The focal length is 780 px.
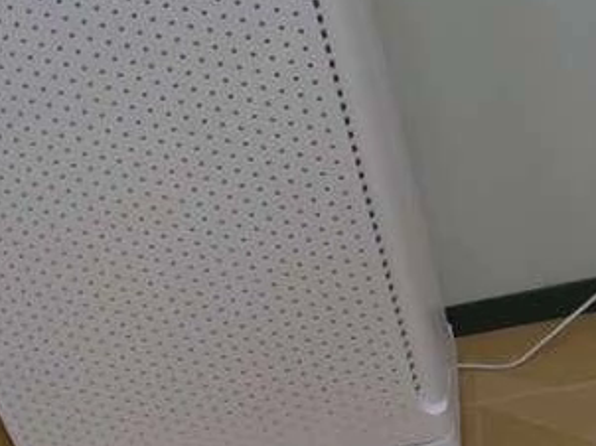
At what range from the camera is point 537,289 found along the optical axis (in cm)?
131.0

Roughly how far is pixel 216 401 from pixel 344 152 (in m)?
0.336

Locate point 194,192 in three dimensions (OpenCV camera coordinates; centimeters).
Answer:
(-10.8, -3.0, 83.7)

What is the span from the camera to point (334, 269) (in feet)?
2.742

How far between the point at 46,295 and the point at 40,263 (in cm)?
3.9

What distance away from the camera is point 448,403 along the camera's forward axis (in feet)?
2.935

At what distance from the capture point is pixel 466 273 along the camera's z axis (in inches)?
52.23

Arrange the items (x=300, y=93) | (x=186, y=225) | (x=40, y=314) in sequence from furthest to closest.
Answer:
(x=40, y=314)
(x=186, y=225)
(x=300, y=93)

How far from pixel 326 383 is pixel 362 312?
0.099m

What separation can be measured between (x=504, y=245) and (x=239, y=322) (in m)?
0.596

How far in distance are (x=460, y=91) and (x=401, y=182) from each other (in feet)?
1.305

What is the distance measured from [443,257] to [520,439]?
0.394 m

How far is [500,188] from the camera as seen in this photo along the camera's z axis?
1.271m

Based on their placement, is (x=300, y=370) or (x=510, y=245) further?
(x=510, y=245)

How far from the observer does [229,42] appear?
30.89 inches

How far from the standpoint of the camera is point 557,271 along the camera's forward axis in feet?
4.252

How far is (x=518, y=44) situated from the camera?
120.3cm

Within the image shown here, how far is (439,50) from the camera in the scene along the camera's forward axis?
4.026 ft

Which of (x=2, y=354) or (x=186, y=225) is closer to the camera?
(x=186, y=225)

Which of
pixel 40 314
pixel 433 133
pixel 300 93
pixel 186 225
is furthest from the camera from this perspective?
pixel 433 133

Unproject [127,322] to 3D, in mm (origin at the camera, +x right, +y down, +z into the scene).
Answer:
(-196, 116, 899)

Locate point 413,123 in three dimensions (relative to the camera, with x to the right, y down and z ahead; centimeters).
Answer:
(18.6, -15.6, 126.5)
